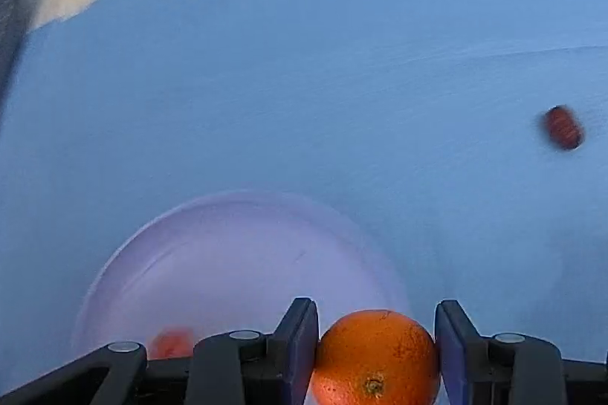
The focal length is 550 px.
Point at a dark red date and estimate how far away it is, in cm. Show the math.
Location: (563, 126)
Endpoints: (551, 109), (575, 148)
Apparent span = sqrt((575 - 551)^2 + (148 - 109)^2) = 46 px
Actual span ≈ 3.2 cm
Distance from the camera = focal length * actual span / apparent span = 550 * 3.2 / 46 = 38.3 cm
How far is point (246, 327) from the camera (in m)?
0.32
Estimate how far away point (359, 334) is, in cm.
13.7
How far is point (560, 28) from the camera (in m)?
0.44
